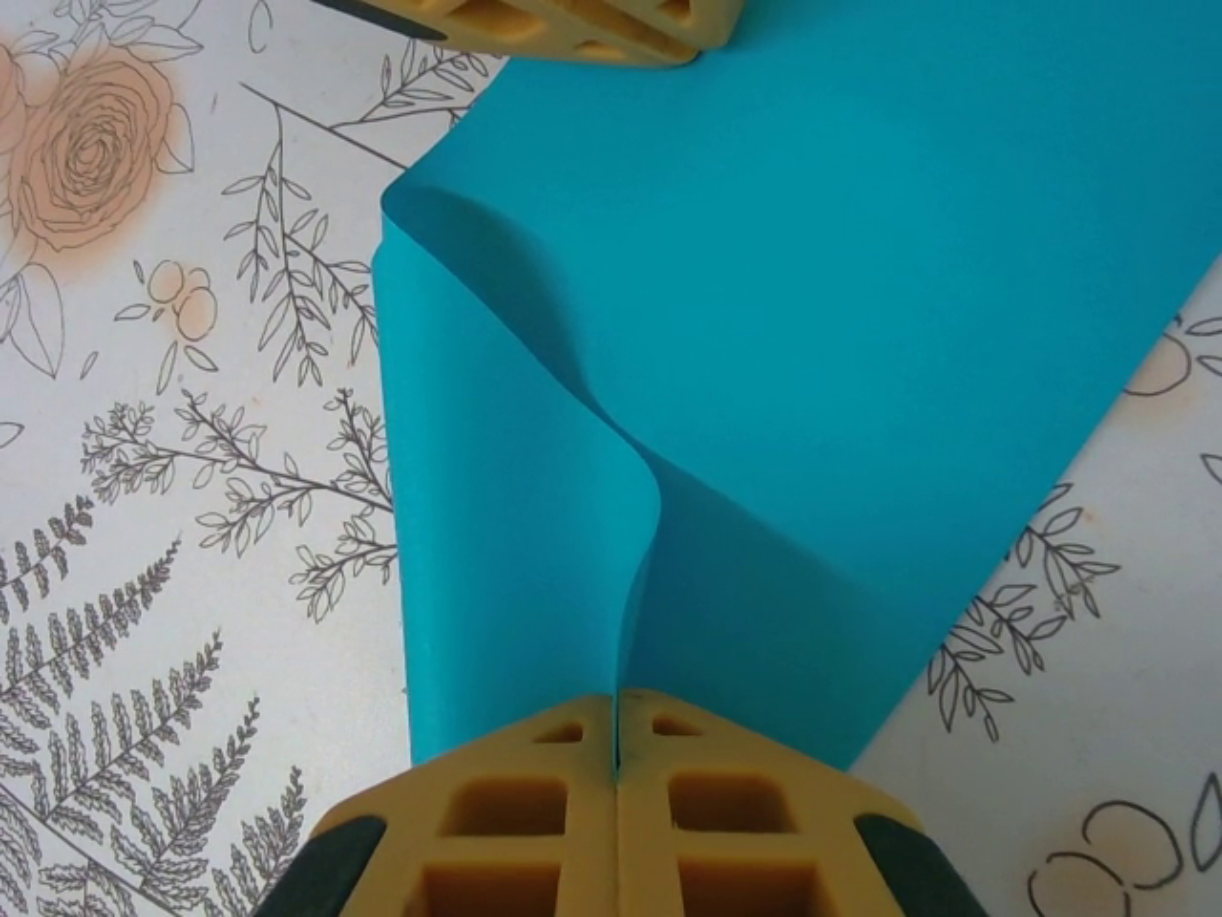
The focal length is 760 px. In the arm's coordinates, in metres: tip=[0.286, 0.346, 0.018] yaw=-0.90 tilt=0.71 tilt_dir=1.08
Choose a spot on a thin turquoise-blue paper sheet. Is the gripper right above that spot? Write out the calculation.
Thin turquoise-blue paper sheet: at (757, 329)
Going straight down, the gripper lands at: (622, 729)
Gap right in the picture: about 0.019 m
Gap up in the picture: about 0.050 m
Picture right, in the arm's axes = (cos(yaw), sin(yaw)) = (cos(-0.90), sin(-0.90)) = (0.622, -0.783)
Picture up, in the arm's axes = (-sin(yaw), cos(yaw)) = (0.783, 0.622)
Move = gap right * picture right + gap up * picture up = 0.019 * (0.622, -0.783) + 0.050 * (0.783, 0.622) = (0.051, 0.016) m
Goal = tip + move = (0.286, 0.346) + (0.051, 0.016) = (0.337, 0.362) m
Distance to move = sqrt(0.051^2 + 0.016^2) = 0.053 m
Lined up (within 0.02 m)? 0.053 >= 0.02, so no
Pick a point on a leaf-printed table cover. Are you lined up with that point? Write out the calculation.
Leaf-printed table cover: at (201, 151)
Going straight down, the gripper lands at: (622, 729)
Gap right in the picture: about -0.080 m
Gap up in the picture: about 0.098 m
Picture right, in the arm's axes = (cos(yaw), sin(yaw)) = (cos(-0.90), sin(-0.90)) = (0.622, -0.783)
Picture up, in the arm's axes = (-sin(yaw), cos(yaw)) = (0.783, 0.622)
Move = gap right * picture right + gap up * picture up = -0.080 * (0.622, -0.783) + 0.098 * (0.783, 0.622) = (0.027, 0.124) m
Goal = tip + move = (0.286, 0.346) + (0.027, 0.124) = (0.313, 0.470) m
Distance to move = sqrt(0.027^2 + 0.124^2) = 0.127 m
Lined up (within 0.02 m)? 0.127 >= 0.02, so no
